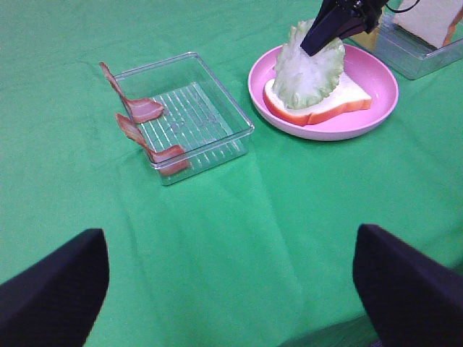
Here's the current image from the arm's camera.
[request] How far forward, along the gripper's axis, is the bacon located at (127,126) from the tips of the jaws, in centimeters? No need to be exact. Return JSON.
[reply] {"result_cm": 28}
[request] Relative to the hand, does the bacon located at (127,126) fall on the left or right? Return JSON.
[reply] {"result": "left"}
